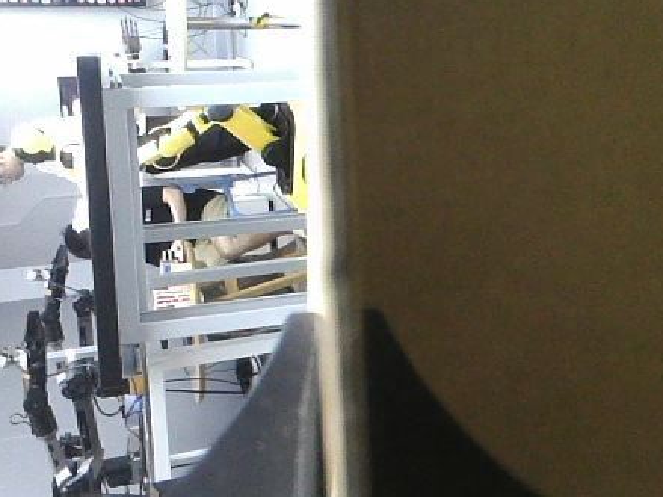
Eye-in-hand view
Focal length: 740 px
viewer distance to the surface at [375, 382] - 0.3 ft
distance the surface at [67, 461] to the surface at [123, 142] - 5.6 ft
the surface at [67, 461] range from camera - 11.7 ft
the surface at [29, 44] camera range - 17.0 ft
